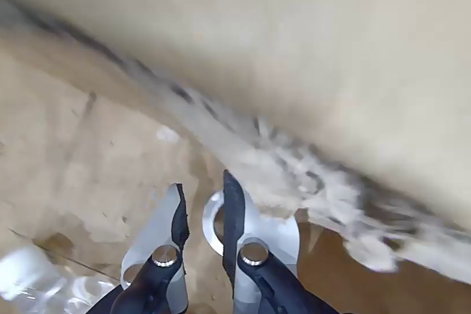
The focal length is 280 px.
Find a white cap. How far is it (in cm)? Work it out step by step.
Position in the image: (15, 271)
Edges: (9, 253), (28, 287)
Span in pixels = √((28 − 9)² + (287 − 253)²) = 39 px
True span ≈ 2.2 cm
Distance from the camera = focal length × true span / span in pixels = 280 × 2.2 / 39 = 15.8 cm
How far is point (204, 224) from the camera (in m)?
0.183
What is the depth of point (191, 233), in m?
0.194
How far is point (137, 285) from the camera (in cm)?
7.6
